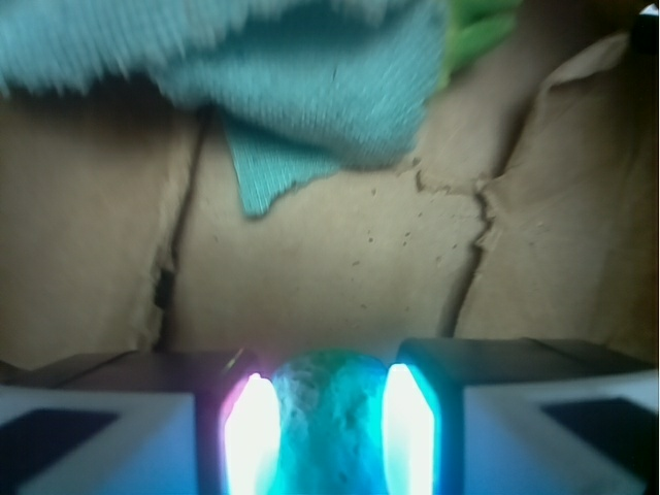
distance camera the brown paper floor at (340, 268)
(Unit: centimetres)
It's 12.0 cm away.
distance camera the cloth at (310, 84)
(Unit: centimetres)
It's 7.8 cm away.
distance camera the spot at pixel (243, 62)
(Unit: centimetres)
It's 7.3 cm away.
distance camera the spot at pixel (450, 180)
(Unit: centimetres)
It's 12.0 cm away.
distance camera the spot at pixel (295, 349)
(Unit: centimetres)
It's 11.8 cm away.
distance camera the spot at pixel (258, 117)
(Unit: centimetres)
It's 8.6 cm away.
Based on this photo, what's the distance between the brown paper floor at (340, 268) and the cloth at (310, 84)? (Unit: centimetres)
Somewhere around 6.2 cm.
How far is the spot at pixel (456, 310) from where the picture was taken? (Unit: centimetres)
The spot at pixel (456, 310) sits about 12.2 cm away.
